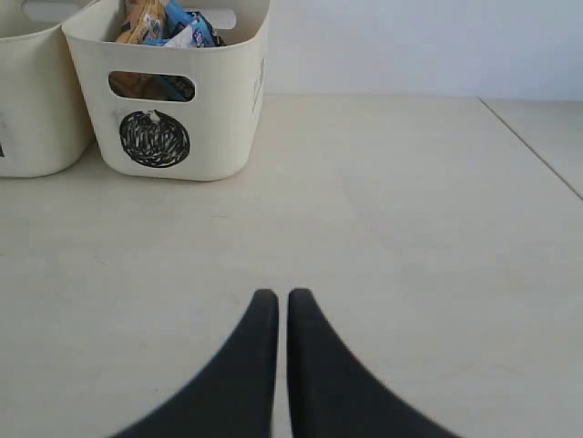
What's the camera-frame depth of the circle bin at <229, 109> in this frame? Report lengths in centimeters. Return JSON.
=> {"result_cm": 42.6}
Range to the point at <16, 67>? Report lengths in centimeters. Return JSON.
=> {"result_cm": 38.5}
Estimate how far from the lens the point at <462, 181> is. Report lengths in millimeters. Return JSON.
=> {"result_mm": 507}
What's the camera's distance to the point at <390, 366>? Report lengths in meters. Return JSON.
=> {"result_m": 0.309}
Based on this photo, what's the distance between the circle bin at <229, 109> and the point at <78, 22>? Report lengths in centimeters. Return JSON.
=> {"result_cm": 16.7}
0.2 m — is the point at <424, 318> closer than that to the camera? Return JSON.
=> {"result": false}
